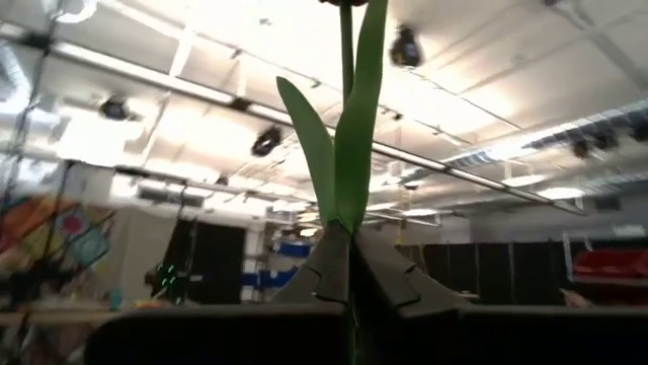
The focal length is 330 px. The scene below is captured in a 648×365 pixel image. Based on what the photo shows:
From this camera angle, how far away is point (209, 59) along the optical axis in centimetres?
361.0

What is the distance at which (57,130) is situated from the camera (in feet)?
12.907

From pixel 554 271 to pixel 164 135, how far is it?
5.624 meters

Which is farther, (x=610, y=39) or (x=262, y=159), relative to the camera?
(x=262, y=159)

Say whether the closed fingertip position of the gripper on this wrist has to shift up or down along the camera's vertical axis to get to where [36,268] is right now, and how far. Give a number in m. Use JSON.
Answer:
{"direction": "down", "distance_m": 0.550}

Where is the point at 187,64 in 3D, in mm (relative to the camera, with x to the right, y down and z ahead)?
(-1556, -1359, 3664)

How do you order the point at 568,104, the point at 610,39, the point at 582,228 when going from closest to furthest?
1. the point at 610,39
2. the point at 568,104
3. the point at 582,228

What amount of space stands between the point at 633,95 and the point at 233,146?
5.167m

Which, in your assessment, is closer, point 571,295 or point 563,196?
point 571,295

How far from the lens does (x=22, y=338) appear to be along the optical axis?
1.837 m

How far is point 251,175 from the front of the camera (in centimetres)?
566.0

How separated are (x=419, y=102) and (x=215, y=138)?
293.9 centimetres

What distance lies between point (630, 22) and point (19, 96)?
19.770ft

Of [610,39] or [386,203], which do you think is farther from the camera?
[386,203]

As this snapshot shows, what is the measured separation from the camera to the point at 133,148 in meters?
4.739

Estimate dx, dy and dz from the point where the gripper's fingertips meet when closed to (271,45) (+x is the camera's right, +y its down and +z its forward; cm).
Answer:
(-58.9, -151.1, 337.0)

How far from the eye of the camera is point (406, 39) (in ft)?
10.648

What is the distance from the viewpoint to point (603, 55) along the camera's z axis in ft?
10.822

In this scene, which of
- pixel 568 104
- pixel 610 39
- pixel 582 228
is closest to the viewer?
pixel 610 39

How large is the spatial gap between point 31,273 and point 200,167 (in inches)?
132.46

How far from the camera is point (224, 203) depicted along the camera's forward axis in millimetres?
5515

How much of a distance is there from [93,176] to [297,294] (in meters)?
5.048

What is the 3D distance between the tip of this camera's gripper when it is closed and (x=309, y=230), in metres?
5.913

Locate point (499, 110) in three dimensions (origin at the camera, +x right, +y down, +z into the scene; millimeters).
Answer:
(2226, -965, 4175)

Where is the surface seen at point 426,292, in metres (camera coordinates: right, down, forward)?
(0.019, 0.021, 0.063)

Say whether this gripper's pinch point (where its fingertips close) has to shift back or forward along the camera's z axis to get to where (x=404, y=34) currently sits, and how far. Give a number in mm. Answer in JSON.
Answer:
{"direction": "forward", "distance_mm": 3133}

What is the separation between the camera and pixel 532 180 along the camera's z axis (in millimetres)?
5121
